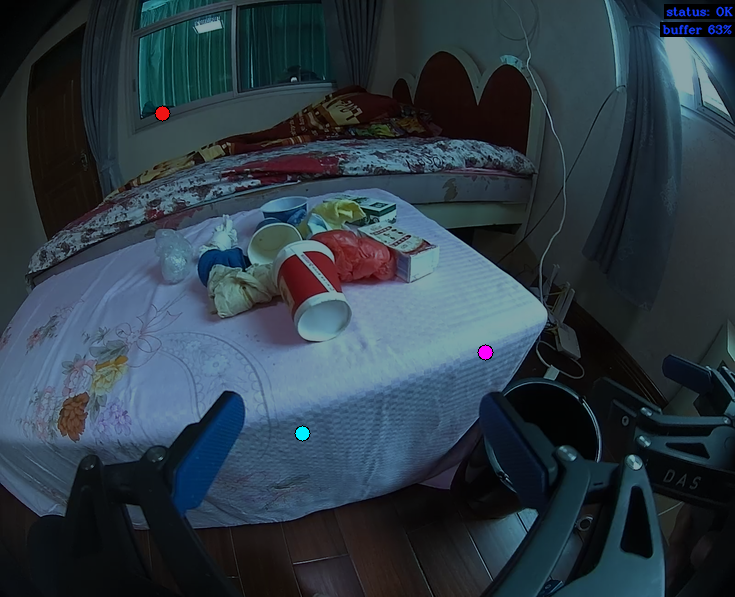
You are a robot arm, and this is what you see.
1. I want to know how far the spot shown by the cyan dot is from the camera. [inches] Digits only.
9.4
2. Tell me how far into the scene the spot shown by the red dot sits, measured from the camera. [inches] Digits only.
49.8
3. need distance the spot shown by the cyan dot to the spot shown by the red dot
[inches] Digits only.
91.5
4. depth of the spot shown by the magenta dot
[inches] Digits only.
10.2
